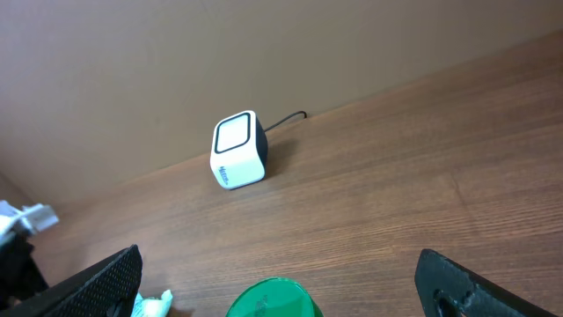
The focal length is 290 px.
**Question:** Tell me: the surface at (475, 196) or the surface at (525, 18), which is nearer the camera?
**Answer:** The surface at (475, 196).

**Question:** Which is closer: the surface at (245, 79), the surface at (477, 77)?
**Answer:** The surface at (477, 77).

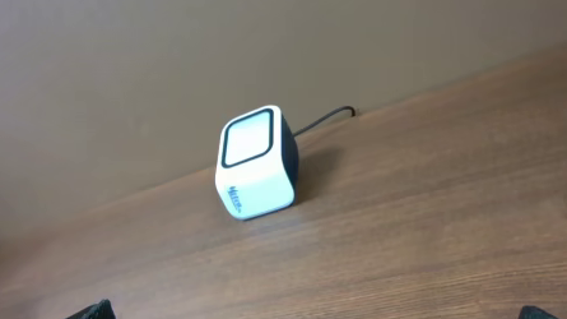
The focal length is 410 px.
**Question:** Tell me: the surface at (182, 45) or the surface at (176, 181), which is nearer the camera?
**Answer:** The surface at (182, 45).

**Question:** Which is closer: the surface at (77, 35), the surface at (316, 184)?
**Answer:** The surface at (316, 184).

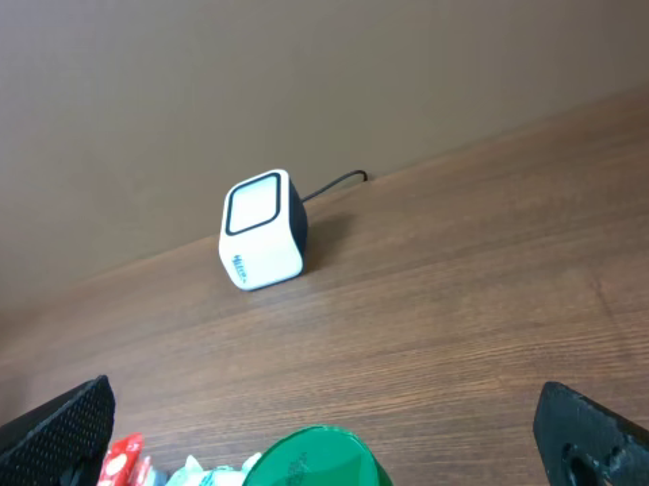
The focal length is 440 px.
**Question:** Which is closer: the surface at (591, 96), the surface at (344, 459)?
**Answer:** The surface at (344, 459).

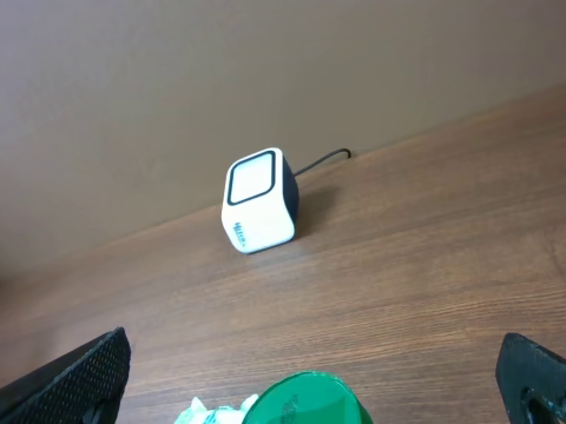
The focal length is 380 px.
**Question:** Which is closer: the surface at (79, 190), the surface at (370, 170)?
**Answer:** The surface at (370, 170).

